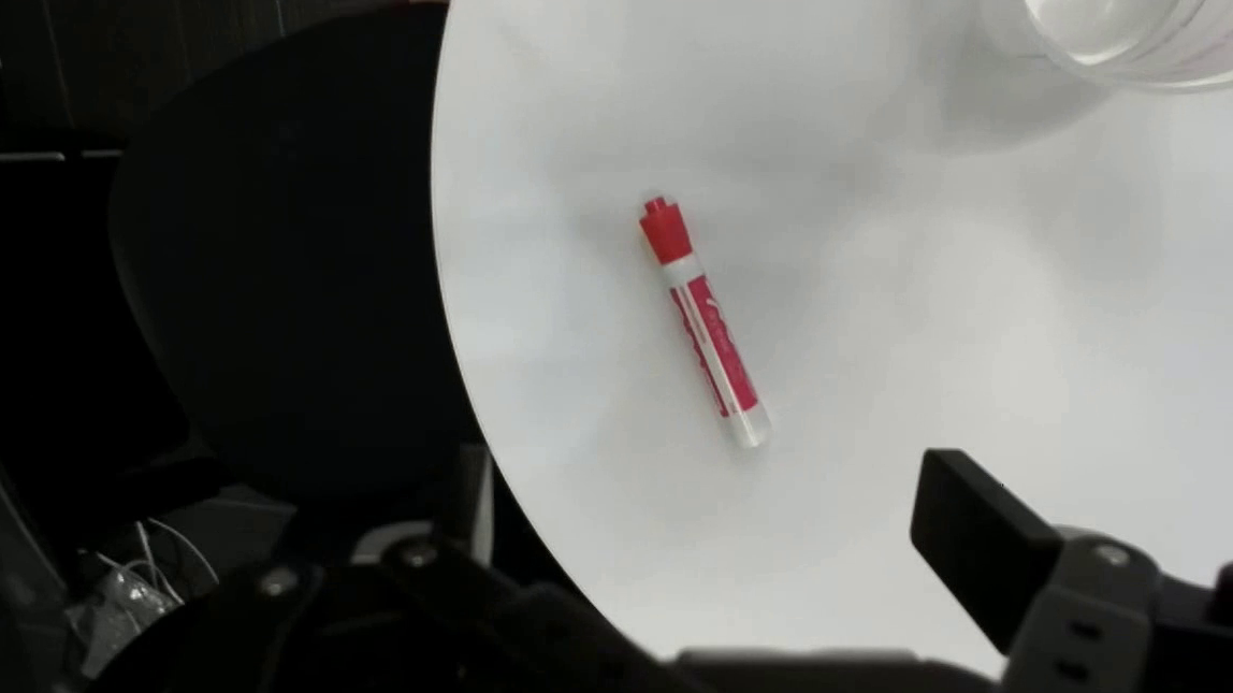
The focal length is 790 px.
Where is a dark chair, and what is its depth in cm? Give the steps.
Position in the image: (288, 270)
Edges: (270, 44), (306, 503)
Span in pixels = √((306 - 270)² + (503 - 44)²) = 460 px
True span ≈ 42.7 cm
Distance from the camera = focal length · true span / span in pixels = 790 · 42.7 / 460 = 73.3 cm
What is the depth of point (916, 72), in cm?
31.4
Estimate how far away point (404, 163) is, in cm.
65.6
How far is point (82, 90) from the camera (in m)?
1.254
